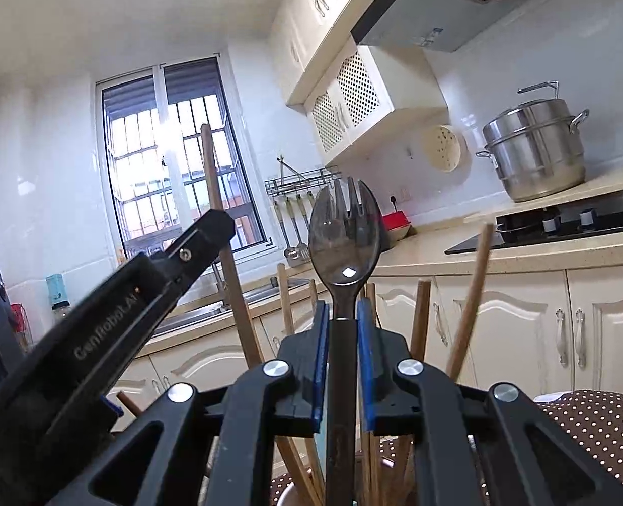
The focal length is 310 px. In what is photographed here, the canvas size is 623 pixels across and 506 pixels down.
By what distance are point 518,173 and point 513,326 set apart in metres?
0.395

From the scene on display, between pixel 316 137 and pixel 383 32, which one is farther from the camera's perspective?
pixel 316 137

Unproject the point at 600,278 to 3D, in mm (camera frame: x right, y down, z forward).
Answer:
(501, 59, 366)

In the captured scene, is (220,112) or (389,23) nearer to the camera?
(389,23)

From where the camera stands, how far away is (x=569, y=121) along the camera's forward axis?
0.524 m

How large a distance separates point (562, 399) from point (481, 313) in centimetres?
48.3

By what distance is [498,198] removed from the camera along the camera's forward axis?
1.117 m

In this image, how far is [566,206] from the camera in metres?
0.532

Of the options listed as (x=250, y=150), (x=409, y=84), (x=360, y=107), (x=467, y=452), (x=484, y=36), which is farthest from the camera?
(x=250, y=150)

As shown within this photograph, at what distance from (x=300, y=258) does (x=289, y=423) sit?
163.0 cm

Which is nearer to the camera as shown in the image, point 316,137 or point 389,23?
point 389,23

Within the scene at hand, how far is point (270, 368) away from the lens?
0.083 m

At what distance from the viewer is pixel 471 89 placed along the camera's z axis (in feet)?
3.380

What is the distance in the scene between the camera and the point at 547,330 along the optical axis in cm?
50.5

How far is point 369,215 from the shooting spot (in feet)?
0.452

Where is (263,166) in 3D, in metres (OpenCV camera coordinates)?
(-0.277, -0.482, 1.696)

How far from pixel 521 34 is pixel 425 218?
3.503 feet

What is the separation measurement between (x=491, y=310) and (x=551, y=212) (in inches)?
10.91

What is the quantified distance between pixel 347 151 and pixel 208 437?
1.616 meters

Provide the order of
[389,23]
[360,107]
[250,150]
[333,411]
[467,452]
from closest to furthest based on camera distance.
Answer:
[467,452], [333,411], [389,23], [360,107], [250,150]

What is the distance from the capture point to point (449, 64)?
3.528 ft

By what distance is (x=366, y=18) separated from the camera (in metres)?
0.766

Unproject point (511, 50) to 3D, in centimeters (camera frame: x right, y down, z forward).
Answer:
(72.1, -74.2, 78.4)
